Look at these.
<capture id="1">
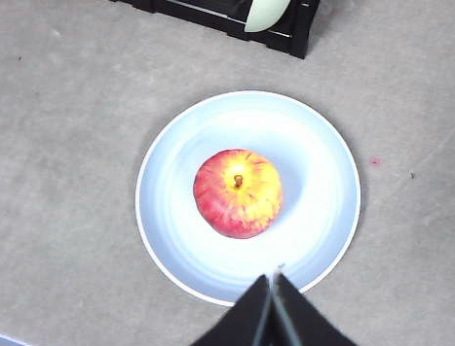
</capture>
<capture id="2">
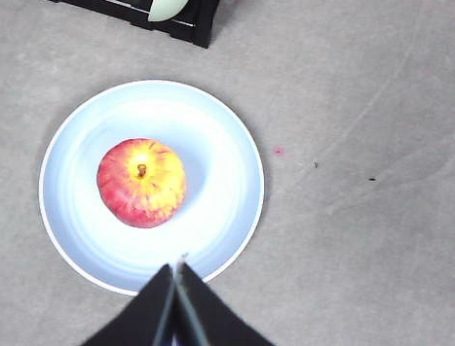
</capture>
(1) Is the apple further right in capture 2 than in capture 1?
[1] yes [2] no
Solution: 2
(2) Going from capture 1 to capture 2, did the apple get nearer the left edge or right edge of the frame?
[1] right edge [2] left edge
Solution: 2
